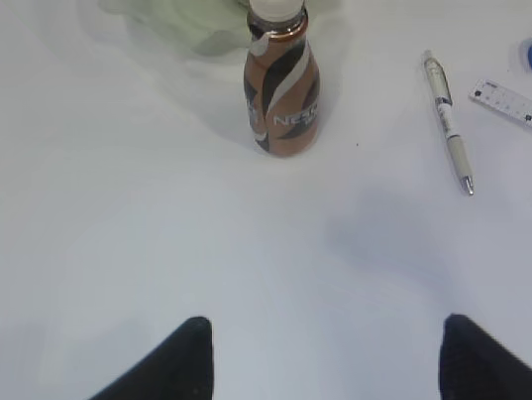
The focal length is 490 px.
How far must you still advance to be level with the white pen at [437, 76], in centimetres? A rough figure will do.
About 37 centimetres along the axis.

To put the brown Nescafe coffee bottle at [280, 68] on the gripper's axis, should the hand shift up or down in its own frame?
You'd move up.

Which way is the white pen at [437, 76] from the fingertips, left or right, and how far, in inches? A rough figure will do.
4 inches to the right.

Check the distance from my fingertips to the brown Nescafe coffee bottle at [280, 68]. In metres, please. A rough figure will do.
approx 0.23 metres

